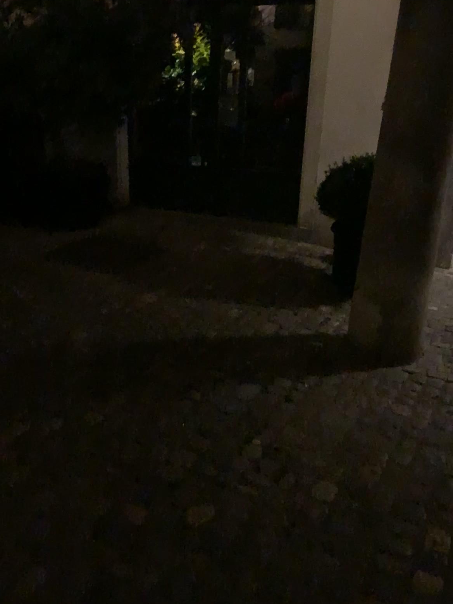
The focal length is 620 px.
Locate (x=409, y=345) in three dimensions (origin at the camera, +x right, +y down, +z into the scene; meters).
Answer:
(1.02, 0.24, 3.43)

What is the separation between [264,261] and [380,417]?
91.1 inches

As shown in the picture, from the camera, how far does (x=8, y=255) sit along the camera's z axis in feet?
15.5

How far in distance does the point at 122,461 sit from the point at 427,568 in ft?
3.79

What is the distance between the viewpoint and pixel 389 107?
310 cm

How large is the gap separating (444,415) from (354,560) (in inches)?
45.4

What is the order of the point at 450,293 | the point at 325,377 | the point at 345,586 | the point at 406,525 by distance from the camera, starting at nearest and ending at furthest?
the point at 345,586 → the point at 406,525 → the point at 325,377 → the point at 450,293

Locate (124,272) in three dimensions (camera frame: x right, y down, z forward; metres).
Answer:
(-0.74, -0.21, 4.51)

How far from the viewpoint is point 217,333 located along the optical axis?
365cm

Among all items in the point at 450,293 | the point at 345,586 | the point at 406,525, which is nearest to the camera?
the point at 345,586

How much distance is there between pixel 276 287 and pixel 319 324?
0.66m

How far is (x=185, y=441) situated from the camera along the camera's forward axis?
2.58 meters

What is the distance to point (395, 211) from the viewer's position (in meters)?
3.17

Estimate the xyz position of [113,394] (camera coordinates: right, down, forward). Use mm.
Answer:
(-531, 435, 2897)

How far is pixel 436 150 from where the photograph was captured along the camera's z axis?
3123 mm

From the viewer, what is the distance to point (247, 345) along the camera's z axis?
3.53 meters

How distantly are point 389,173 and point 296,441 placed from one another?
1.44m

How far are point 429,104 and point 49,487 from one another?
2441 millimetres

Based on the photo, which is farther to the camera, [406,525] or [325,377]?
[325,377]

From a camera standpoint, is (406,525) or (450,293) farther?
(450,293)

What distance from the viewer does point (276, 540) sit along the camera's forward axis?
207cm

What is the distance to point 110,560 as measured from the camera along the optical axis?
6.29ft
